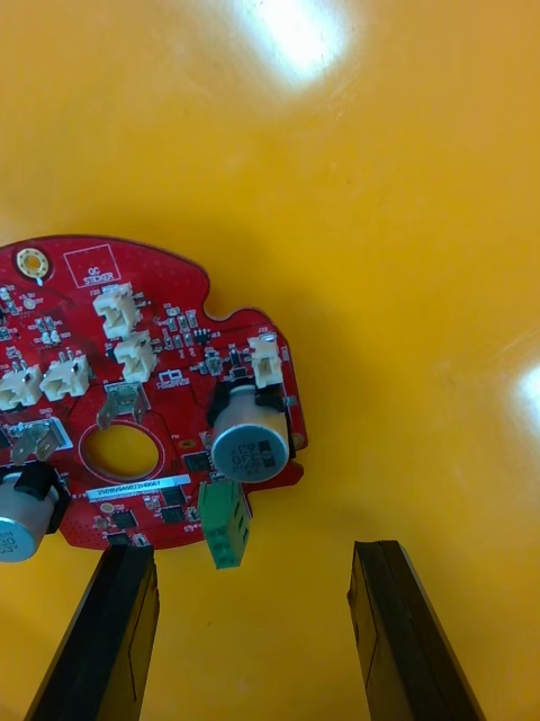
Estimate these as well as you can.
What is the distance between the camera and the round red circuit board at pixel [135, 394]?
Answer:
9.7 cm
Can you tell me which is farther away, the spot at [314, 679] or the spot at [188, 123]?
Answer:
the spot at [314, 679]
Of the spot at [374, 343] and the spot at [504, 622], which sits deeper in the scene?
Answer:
the spot at [504, 622]
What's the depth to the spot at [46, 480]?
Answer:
10.6 cm
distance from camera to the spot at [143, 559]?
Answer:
9.4 cm
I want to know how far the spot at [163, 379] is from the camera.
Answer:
9.8 cm
